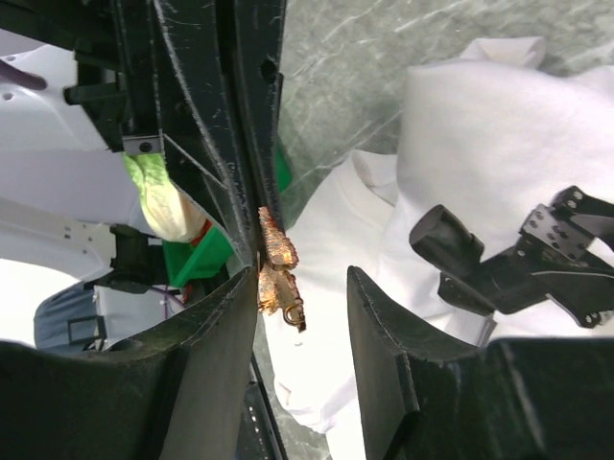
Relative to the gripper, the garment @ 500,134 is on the right.
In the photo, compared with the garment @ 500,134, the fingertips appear lower.
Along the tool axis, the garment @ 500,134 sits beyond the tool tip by 6.1 cm.
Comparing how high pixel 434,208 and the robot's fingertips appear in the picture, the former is higher.
